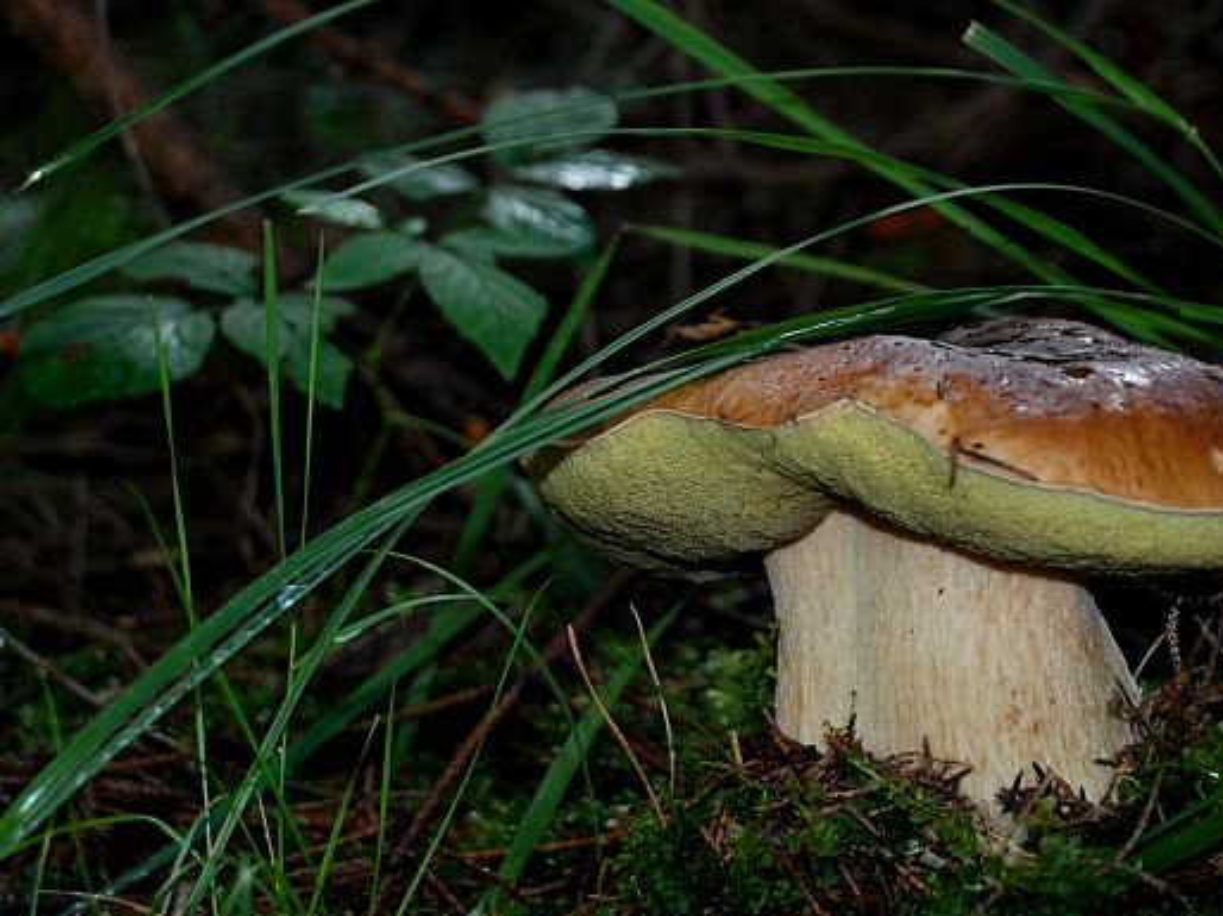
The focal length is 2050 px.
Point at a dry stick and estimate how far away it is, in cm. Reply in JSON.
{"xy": [615, 726], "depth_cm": 40.2}
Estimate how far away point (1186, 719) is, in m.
0.39
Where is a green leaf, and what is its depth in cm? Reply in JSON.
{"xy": [110, 348], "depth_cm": 48.1}
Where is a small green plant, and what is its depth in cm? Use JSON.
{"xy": [379, 251], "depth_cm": 49.3}
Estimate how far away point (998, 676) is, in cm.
38.6
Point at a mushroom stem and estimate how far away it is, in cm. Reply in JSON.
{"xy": [948, 657], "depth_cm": 38.8}
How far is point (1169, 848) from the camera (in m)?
0.34
